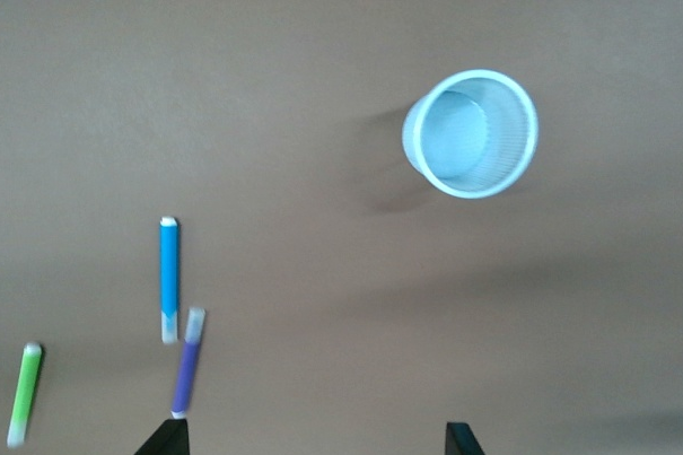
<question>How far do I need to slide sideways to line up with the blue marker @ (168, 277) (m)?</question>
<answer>left: 0.172m</answer>
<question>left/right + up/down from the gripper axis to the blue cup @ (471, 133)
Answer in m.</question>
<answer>right: 0.126m, then up: 0.160m</answer>
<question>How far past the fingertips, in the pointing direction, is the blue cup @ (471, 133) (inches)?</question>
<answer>10.3in</answer>
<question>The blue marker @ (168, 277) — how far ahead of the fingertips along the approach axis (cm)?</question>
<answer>28.7cm</answer>
